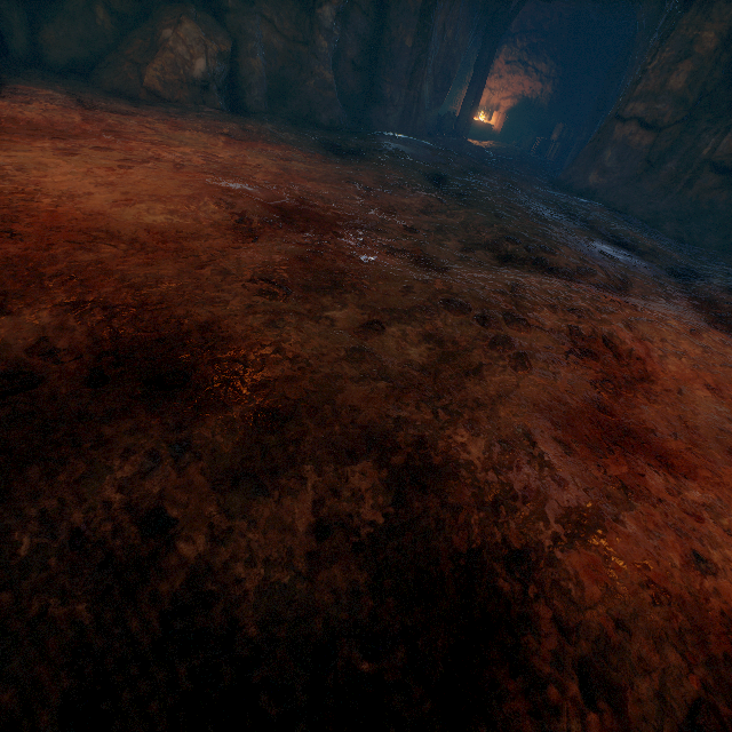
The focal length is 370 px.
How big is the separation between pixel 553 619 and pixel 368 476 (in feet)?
2.49

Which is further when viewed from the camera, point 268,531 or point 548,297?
point 548,297

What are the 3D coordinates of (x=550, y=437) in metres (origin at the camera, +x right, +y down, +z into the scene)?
(0.90, 0.35, 1.79)

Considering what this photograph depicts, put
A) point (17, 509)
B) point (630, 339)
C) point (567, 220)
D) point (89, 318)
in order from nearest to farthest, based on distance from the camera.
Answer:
point (17, 509)
point (89, 318)
point (630, 339)
point (567, 220)

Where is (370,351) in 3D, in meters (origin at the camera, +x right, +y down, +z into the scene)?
(0.02, -0.08, 1.99)

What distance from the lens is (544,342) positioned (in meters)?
2.43

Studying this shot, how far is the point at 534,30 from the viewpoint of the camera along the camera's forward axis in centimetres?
1475

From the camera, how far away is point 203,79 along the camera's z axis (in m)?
6.46

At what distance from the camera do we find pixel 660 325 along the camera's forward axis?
10.1 feet

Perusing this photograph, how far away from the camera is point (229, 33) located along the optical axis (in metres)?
7.14

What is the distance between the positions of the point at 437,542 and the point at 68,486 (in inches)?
49.0

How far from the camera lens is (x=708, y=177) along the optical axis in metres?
7.66

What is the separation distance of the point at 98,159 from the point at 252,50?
19.0 ft

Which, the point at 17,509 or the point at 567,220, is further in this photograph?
the point at 567,220

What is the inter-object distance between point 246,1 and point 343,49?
2.82 m

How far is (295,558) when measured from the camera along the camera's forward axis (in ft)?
3.86

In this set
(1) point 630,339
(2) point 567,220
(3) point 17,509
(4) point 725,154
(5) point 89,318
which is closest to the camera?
(3) point 17,509

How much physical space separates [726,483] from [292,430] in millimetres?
2216

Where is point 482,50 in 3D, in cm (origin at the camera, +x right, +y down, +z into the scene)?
(380, -1032, 1199)

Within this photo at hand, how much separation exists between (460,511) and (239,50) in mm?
9237

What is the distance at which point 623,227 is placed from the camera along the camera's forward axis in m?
6.94

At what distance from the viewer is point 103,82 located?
5.98m

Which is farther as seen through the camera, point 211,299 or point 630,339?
point 630,339
